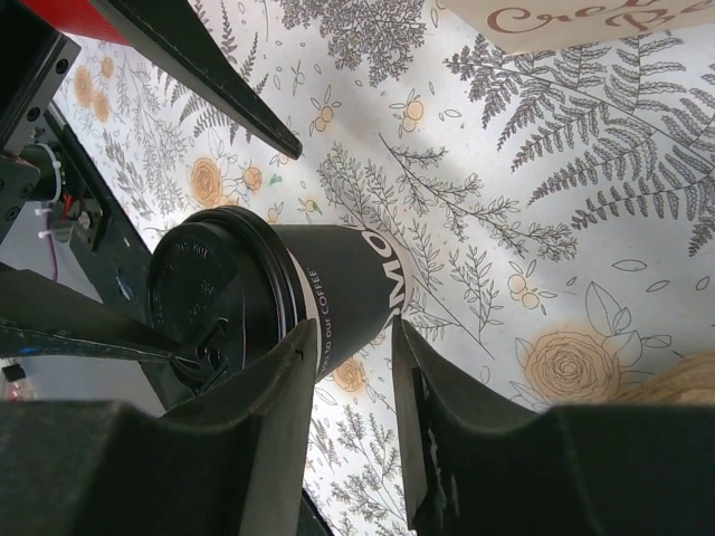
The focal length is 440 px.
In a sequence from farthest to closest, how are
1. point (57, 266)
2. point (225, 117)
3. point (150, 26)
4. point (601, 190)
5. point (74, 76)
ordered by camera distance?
point (57, 266) > point (74, 76) > point (225, 117) > point (601, 190) > point (150, 26)

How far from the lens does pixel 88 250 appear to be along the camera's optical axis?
0.498 metres

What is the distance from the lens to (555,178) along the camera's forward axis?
19.9cm

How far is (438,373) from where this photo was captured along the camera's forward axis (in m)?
0.097

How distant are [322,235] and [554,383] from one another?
136mm

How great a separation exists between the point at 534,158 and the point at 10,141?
8.27 inches

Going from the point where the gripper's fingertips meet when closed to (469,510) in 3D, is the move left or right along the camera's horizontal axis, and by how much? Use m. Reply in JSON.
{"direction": "right", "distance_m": 0.017}

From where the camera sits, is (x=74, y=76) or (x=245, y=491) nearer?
(x=245, y=491)

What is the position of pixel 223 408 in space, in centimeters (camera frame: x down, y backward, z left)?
(2.3, -7.5, 2.3)

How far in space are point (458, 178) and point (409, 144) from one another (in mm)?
34

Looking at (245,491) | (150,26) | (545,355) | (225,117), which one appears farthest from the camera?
(225,117)

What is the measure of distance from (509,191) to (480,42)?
72 mm

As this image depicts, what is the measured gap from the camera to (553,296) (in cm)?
20.9

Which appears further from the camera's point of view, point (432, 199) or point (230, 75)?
point (432, 199)

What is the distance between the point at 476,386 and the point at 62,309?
14.1 centimetres

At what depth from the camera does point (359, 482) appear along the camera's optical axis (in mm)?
312

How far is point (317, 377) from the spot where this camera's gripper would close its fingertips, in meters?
0.043

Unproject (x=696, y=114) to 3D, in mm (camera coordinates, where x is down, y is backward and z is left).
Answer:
(-60, -166, -129)

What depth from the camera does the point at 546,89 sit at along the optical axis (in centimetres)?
19.4

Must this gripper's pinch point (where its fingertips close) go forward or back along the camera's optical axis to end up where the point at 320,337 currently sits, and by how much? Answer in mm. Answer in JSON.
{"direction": "forward", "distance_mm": 20}

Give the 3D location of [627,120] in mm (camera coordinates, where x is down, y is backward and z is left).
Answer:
(-63, -179, -111)

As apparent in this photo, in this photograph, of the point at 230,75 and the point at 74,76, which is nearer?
the point at 230,75

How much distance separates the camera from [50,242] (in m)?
0.569

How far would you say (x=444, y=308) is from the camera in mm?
245

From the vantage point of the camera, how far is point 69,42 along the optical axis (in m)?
0.151

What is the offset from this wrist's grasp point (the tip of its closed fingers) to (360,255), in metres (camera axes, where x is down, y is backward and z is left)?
(-0.028, -0.063, -0.003)
